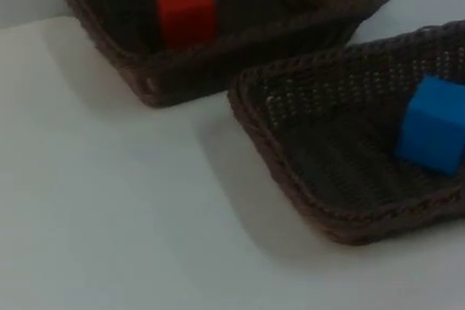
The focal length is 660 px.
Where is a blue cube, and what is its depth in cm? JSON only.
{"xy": [441, 115], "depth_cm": 51.1}
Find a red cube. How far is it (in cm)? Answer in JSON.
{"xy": [185, 1], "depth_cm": 62.5}
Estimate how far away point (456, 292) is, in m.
0.481
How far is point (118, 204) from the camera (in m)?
0.556
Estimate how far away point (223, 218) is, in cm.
54.0
